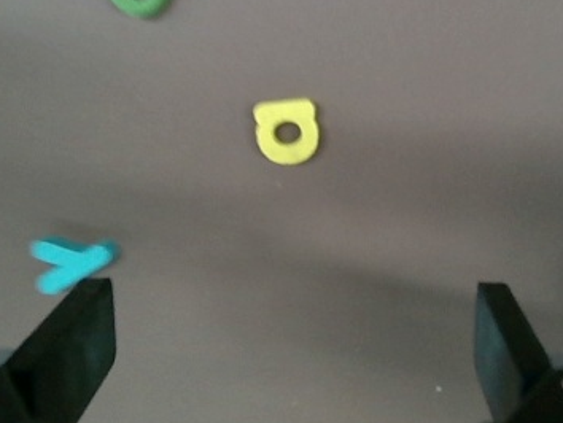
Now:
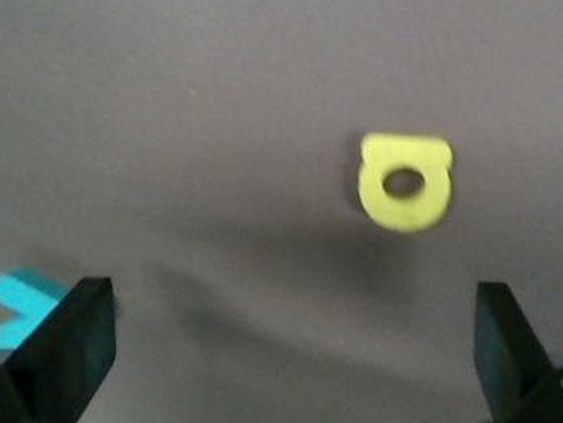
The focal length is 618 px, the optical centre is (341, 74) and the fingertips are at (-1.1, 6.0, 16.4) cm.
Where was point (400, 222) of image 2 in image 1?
[289, 158]
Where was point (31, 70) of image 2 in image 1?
[28, 101]
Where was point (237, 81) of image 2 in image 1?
[166, 85]
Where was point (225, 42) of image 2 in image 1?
[153, 60]
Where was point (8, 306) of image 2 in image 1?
[48, 261]
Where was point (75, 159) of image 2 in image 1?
[71, 157]
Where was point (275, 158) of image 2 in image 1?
[201, 131]
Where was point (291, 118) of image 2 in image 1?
[206, 102]
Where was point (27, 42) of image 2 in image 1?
[22, 82]
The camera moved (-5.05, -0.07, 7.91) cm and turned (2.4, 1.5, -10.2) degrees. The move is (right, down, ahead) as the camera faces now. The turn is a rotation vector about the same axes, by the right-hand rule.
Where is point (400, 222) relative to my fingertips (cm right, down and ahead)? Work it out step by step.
Match in image 1: (289, 158)
Lens distortion: small
With the camera's turn undone = (289, 158) rotated by (-2.4, -1.5, 10.2) degrees = (256, 173)
Disparity in x = 256 − 400 = -144 px
Pixels from centre = 256 − 341 = -85 px
Depth = (focal length × move right − pixels from centre × move ahead) / disparity = (618 × (-5.05) − (-85) × 7.91) / (-144) = (-3120.9 − (-672.35)) / (-144) = -2448.55 / (-144) = 17.0 cm
Right of the camera = (x − centre x) × depth / focal length = (400 − 341) × 17.0 / 618 = 1.6 cm
Down from the camera = (y − centre y) × depth / focal length = (222 − 74) × 17.0 / 618 = 4.1 cm
From the fingertips = (right, down, depth) − fingertips = (1.6, 4.1, 17.0) − (-1.1, 6.0, 16.4) = (2.7, -1.9, 0.6) cm
Is that point where the fingertips would close? maybe
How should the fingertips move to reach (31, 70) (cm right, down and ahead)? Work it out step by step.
Match in image 1: (28, 101)
Lens distortion: small
With the camera's turn undone = (28, 101) rotated by (-2.4, -1.5, 10.2) degrees = (5, 69)
Disparity in x = 5 − 31 = -26 px
Pixels from centre = 5 − 341 = -336 px
Depth = (focal length × move right − pixels from centre × move ahead) / disparity = (618 × (-5.05) − (-336) × 7.91) / (-26) = (-3120.9 − (-2657.76)) / (-26) = -463.14 / (-26) = 17.8 cm
Right of the camera = (x − centre x) × depth / focal length = (31 − 341) × 17.8 / 618 = -8.9 cm
Down from the camera = (y − centre y) × depth / focal length = (70 − 74) × 17.8 / 618 = -0.1 cm
From the fingertips = (right, down, depth) − fingertips = (-8.9, -0.1, 17.8) − (-1.1, 6.0, 16.4) = (-7.8, -6.1, 1.4) cm
Is that point where the fingertips would close? no
